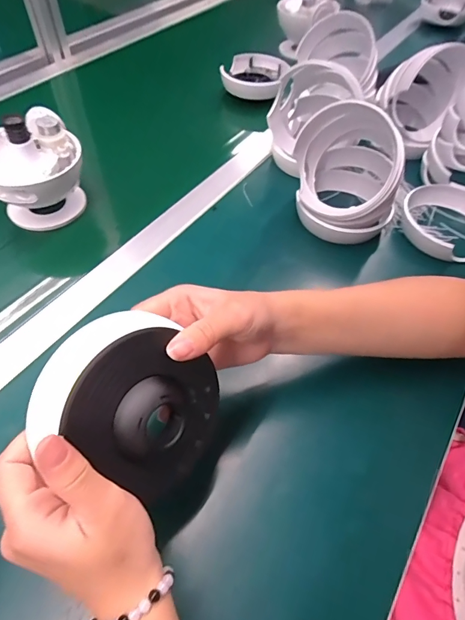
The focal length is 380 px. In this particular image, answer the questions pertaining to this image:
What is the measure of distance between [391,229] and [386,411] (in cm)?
24.6

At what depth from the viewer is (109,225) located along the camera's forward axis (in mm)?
940

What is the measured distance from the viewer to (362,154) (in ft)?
1.634

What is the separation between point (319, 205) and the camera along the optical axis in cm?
45.3

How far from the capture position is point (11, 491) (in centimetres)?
18.0

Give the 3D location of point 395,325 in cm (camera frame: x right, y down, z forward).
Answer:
(13.3, 1.3, 31.6)

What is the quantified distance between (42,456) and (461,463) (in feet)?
1.510

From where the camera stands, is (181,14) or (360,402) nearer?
(360,402)

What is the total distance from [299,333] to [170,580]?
17.4 centimetres

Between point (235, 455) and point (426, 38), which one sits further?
point (426, 38)

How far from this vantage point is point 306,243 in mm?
478

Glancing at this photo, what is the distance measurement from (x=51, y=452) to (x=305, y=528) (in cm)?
21.1

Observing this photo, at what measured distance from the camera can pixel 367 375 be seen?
1.240ft

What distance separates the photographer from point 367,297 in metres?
0.308

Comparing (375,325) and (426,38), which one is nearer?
(375,325)

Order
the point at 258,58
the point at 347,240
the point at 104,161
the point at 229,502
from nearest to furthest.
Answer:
the point at 229,502 < the point at 347,240 < the point at 258,58 < the point at 104,161

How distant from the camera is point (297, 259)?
0.466m

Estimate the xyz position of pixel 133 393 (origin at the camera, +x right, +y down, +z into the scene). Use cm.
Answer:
(-5.5, 4.6, 21.0)

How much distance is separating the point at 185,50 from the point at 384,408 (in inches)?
32.24

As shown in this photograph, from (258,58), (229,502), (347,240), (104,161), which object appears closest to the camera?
(229,502)

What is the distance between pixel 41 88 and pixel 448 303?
83.7cm

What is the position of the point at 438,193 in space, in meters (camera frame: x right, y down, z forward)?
(0.272, -0.153, 0.513)

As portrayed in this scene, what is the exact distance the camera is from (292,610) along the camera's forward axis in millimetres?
259
